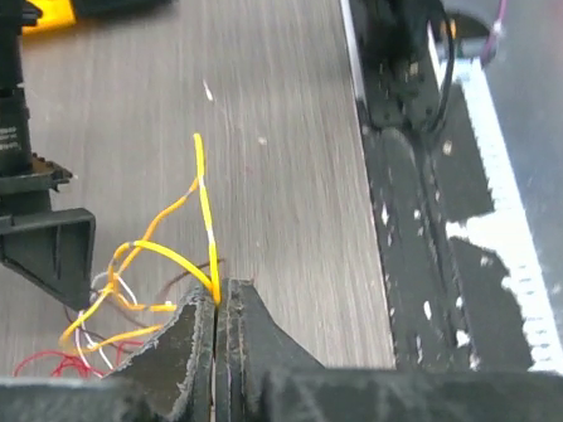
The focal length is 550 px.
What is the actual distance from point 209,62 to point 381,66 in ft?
0.599

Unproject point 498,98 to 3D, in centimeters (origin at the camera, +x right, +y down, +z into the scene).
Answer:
(21.0, -10.9, 55.3)

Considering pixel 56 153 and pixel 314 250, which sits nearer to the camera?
pixel 314 250

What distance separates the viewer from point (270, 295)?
1.572ft

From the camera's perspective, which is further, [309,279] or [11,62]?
[309,279]

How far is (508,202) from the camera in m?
0.504

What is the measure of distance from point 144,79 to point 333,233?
27.2 cm

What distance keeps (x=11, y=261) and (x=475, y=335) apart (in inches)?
14.04

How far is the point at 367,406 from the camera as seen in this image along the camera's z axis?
0.110 feet

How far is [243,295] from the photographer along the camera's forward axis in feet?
0.411

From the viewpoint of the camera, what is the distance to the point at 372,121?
548mm

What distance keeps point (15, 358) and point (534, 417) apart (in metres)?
0.512

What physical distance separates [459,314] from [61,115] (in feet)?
1.463

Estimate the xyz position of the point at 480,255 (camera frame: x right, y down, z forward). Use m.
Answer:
(0.170, 0.038, 0.484)

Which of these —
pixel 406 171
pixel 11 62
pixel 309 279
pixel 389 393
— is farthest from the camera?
pixel 406 171

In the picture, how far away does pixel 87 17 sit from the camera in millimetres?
635

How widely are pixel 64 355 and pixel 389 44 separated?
1.380ft

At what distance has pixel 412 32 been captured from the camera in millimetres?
519

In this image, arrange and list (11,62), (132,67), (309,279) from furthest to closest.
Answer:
(132,67) → (309,279) → (11,62)

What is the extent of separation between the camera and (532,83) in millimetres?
559

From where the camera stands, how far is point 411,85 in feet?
1.799

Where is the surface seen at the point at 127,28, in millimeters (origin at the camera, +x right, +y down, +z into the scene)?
(-180, -213, 624)

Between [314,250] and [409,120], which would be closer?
[314,250]
